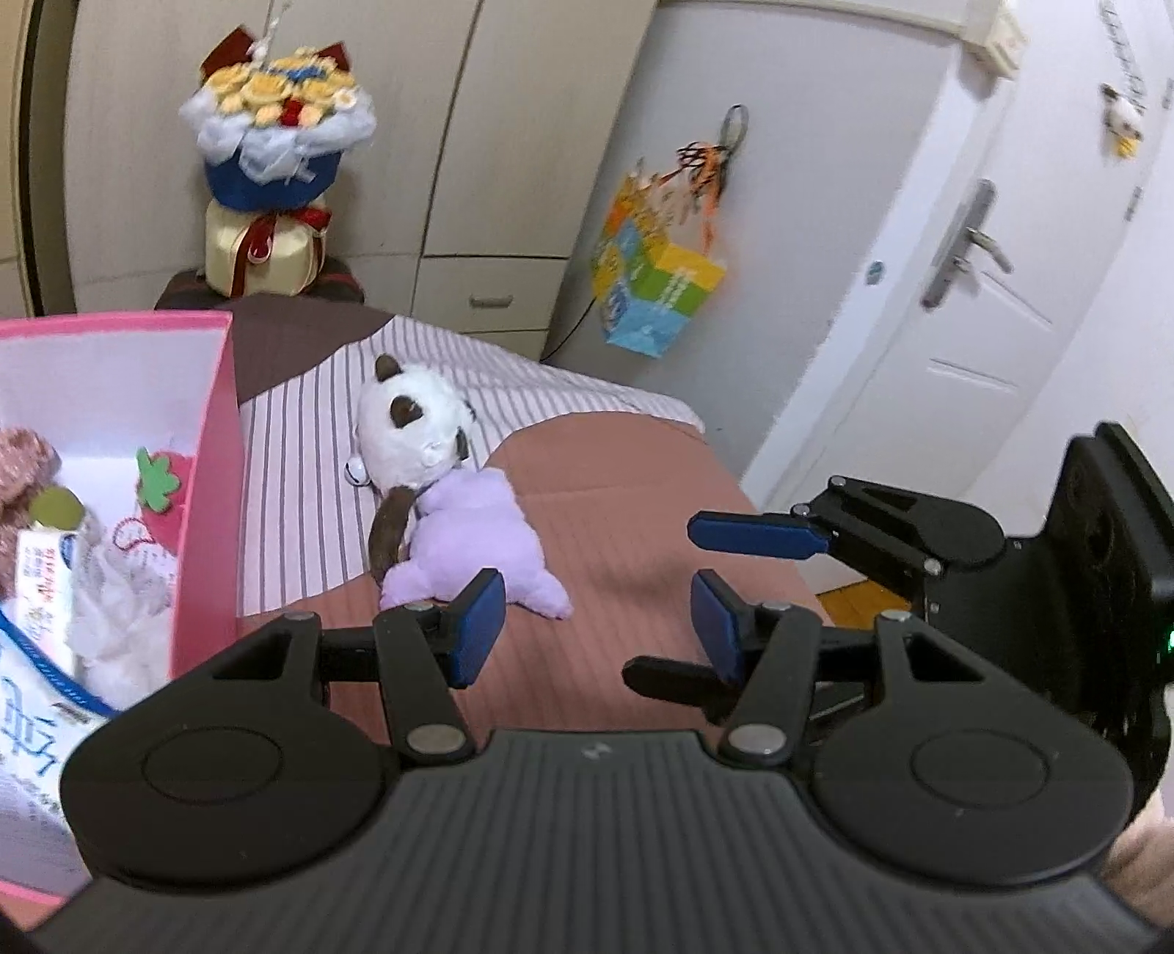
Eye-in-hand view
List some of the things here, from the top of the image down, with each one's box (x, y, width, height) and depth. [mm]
1. beige wardrobe: [65, 0, 590, 357]; 966 mm
2. flower bouquet: [180, 14, 196, 199]; 478 mm
3. colorful shopping bag: [591, 165, 135, 192]; 747 mm
4. cream gift box: [205, 200, 125, 97]; 636 mm
5. panda plush toy: [345, 354, 129, 229]; 304 mm
6. pink plush toy: [380, 467, 192, 152]; 302 mm

